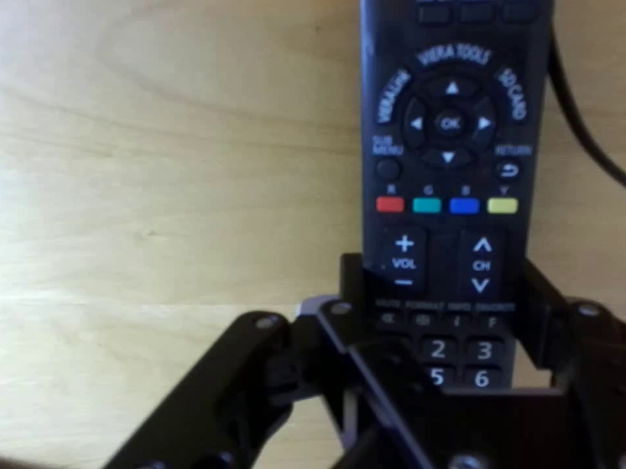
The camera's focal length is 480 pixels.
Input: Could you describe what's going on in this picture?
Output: A black robotic gripper reaches in from the bottom of the view, with its jaws on either side of a dark remote control. The remote lies on a pale wooden surface and has white-labelled buttons plus a row of coloured ones. A dark cable curves along the right side.
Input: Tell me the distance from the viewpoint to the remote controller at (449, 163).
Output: approx. 12.8 cm
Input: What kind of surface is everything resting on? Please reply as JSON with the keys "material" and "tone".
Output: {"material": "wood", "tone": "light"}
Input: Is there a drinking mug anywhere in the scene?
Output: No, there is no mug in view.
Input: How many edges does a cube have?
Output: A cube has twelve edges.
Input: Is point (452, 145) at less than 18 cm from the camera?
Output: yes
